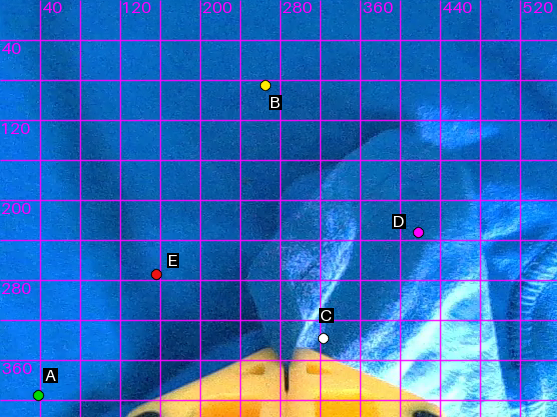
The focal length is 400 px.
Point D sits 12.7 cm from the camera.
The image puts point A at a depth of 12.7 cm.
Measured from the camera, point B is 12.1 cm away.
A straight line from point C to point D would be 4.6 cm long.
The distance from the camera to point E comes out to 12.7 cm.
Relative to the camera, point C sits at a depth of 11.8 cm.
